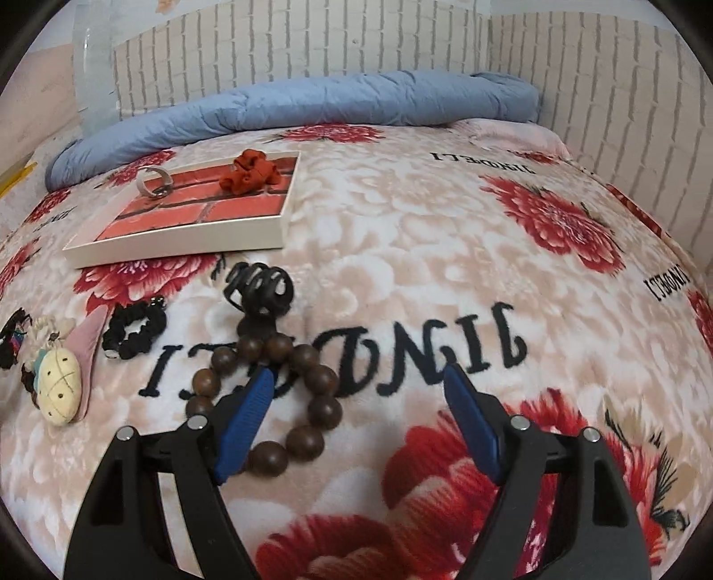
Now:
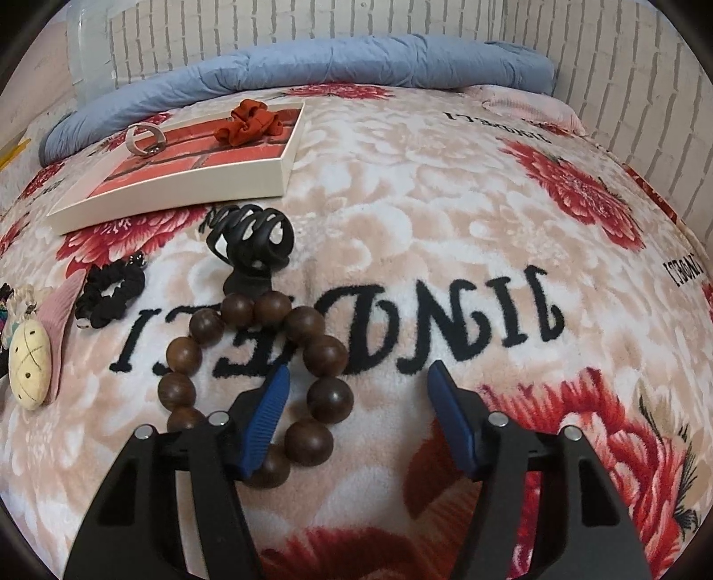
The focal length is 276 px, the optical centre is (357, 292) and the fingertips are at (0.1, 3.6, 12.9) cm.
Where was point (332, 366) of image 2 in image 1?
[326, 388]
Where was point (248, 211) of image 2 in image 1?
[256, 268]
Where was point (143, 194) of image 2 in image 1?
[157, 242]
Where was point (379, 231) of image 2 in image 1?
[365, 280]
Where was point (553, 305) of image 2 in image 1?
[516, 336]
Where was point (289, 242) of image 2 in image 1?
[290, 293]
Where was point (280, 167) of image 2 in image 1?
[279, 225]
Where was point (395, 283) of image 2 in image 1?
[377, 325]
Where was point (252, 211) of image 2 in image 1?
[260, 268]
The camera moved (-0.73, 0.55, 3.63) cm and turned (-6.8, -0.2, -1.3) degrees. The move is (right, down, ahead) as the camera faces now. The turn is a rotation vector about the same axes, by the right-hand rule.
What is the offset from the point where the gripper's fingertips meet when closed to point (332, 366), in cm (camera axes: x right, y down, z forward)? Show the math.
Match in image 1: (326, 388)
Lens distortion: too large to triangulate
Depth ≈ 11.1 cm
Right of the camera = (x - centre x) * depth / focal length = (332 - 357) * 11.1 / 276 = -1.0 cm
Down from the camera = (y - centre y) * depth / focal length = (366 - 292) * 11.1 / 276 = 3.0 cm
Offset = (right, down, depth) - fingertips = (-1.0, 3.0, 11.1) - (0.1, 3.6, 12.9) = (-1.1, -0.6, -1.8) cm
Is that point where the fingertips would close? maybe
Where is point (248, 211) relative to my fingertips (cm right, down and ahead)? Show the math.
Match in image 1: (256, 268)
Lens distortion: too large to triangulate
Depth ≈ 13.5 cm
Right of the camera ≈ -5.9 cm
Down from the camera ≈ -4.4 cm
Offset = (right, down, depth) - fingertips = (-5.9, -4.4, 13.5) - (0.1, 3.6, 12.9) = (-6.0, -8.0, 0.6) cm
Is that point where the fingertips would close? no
